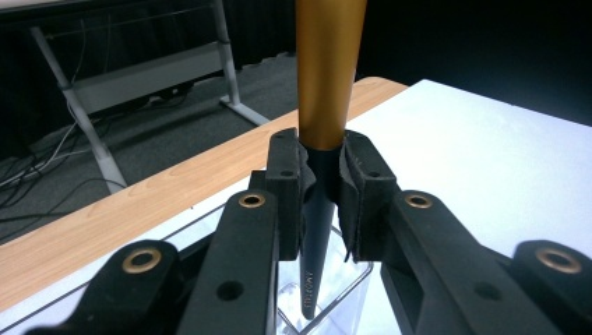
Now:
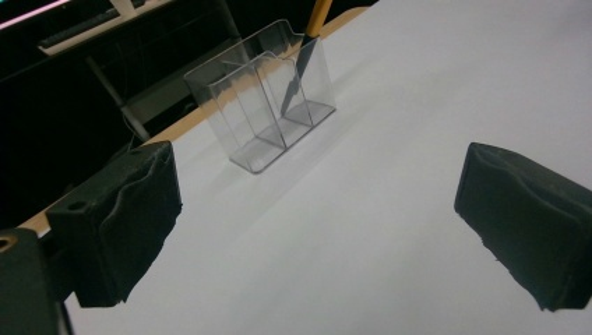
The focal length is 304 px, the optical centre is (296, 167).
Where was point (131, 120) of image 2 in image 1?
[74, 107]
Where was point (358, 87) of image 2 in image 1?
hidden
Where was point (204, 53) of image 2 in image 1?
[185, 50]
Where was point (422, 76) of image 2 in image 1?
hidden
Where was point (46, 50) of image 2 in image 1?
out of view
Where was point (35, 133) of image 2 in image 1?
out of view
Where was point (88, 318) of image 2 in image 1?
out of view
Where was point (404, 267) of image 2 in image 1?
out of view
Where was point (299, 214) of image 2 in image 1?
out of view
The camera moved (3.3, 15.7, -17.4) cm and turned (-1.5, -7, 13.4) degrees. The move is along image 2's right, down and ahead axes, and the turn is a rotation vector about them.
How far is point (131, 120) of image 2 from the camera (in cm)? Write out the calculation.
In image 1: (74, 107)
Lens distortion: small
With the camera's turn undone = (74, 107) rotated by (1.5, 7, -13.4) degrees = (118, 149)
Disparity in y = 149 - 120 = 29 px
Pixels from centre = 149 - 167 = -18 px
Depth = (focal length × move down - pixels from centre × move ahead) / disparity = (304 × 15.7 - (-18) × (-17.4)) / 29 = (4772.8 - 313.2) / 29 = 4459.6 / 29 = 153.8 cm
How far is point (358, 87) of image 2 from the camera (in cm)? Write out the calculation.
In image 1: hidden, so can't triangulate
Depth ≈ 37.6 cm
